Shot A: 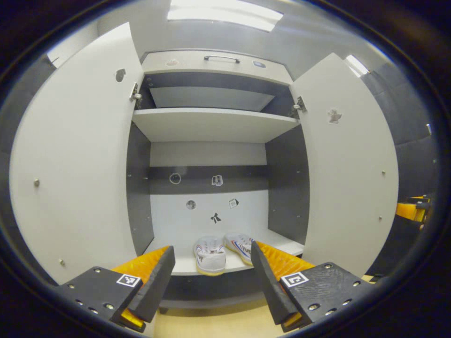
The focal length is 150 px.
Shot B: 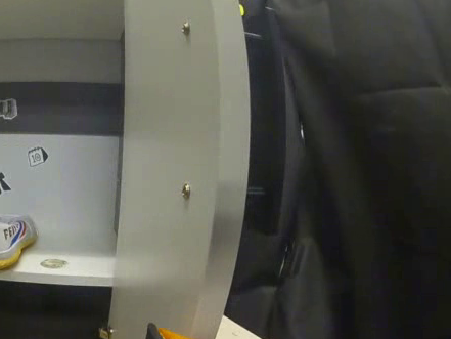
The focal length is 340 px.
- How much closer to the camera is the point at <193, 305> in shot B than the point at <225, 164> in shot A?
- 21.6 in
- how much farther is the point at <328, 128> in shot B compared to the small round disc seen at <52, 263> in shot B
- about 26.1 in
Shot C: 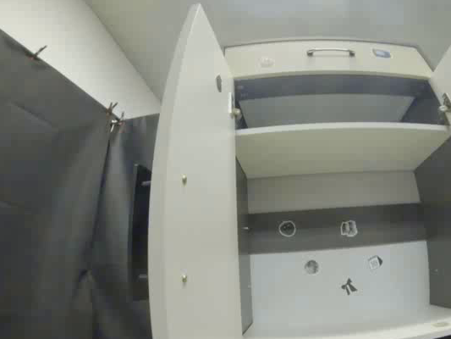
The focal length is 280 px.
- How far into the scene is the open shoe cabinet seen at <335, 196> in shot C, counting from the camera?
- about 31.1 in
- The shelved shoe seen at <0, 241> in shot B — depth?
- about 11.8 in
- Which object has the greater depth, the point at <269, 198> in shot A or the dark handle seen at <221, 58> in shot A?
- the point at <269, 198> in shot A
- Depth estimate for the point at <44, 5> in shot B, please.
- about 15.6 in
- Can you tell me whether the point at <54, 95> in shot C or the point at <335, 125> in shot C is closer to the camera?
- the point at <335, 125> in shot C
